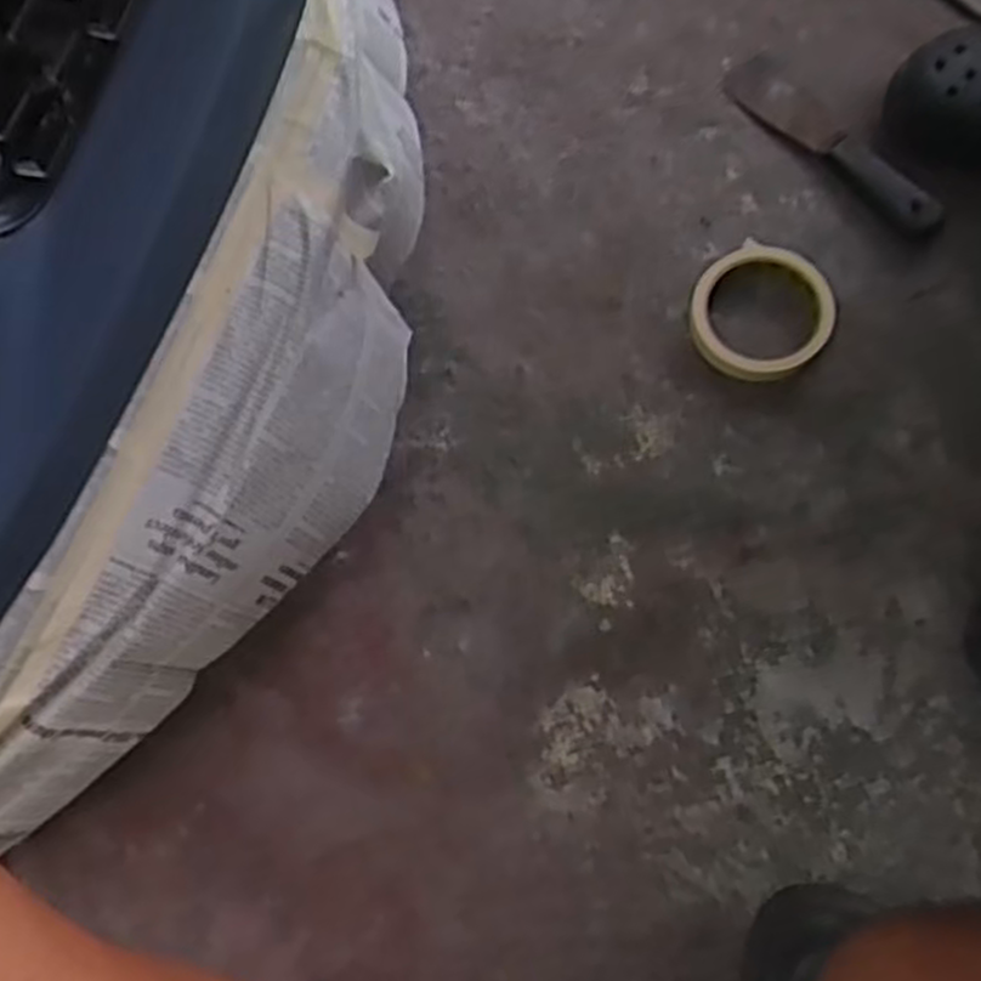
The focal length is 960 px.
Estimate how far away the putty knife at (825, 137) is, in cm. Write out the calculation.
Edges: (732, 66), (939, 223)
Real span parallel to the image plane ≈ 19.5 cm
Span in the image = √((939 − 732)² + (223 − 66)²) = 260 px
Distance = focal length × real span / span in the image = 960 × 19.5 / 260 = 72.0 cm
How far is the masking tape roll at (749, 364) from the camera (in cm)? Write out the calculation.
Edges: (687, 309), (837, 309)
Real span parallel to the image plane ≈ 10.6 cm
Span in the image = 837 − 687 = 150 px
Distance = focal length × real span / span in the image = 960 × 10.6 / 150 = 67.8 cm
